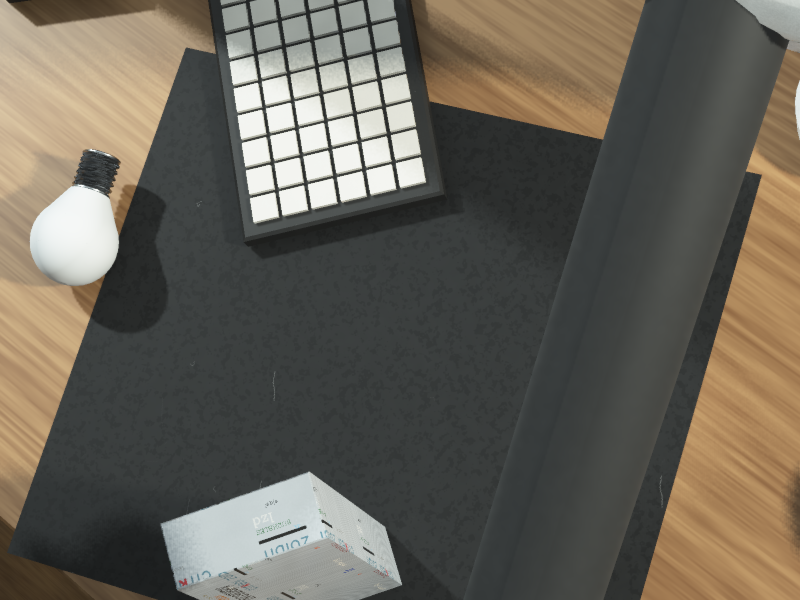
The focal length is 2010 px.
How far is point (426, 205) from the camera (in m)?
1.250
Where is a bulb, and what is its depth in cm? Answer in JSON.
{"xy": [79, 225], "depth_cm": 124.2}
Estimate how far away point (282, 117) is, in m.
1.270
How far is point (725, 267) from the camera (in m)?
1.196
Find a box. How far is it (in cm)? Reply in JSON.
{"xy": [281, 547], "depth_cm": 103.1}
